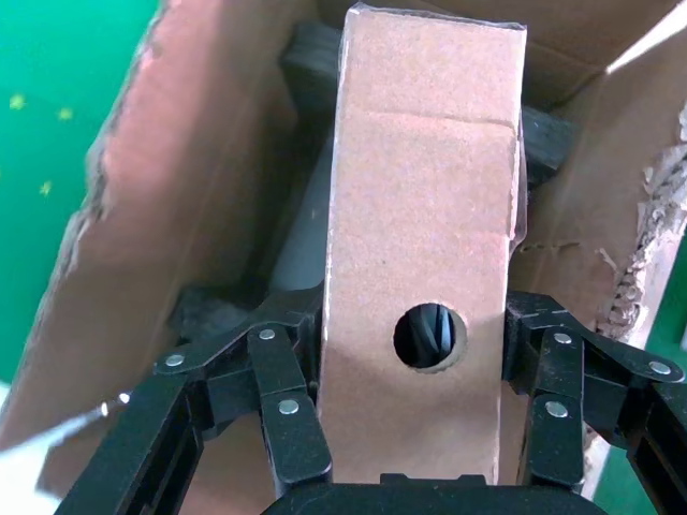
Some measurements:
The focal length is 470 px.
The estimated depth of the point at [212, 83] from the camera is 34.4 centimetres.
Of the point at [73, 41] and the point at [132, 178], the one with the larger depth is the point at [73, 41].
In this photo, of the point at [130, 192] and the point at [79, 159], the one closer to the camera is the point at [130, 192].
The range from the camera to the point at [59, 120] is 53.0 centimetres.
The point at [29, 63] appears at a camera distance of 52.9 centimetres.
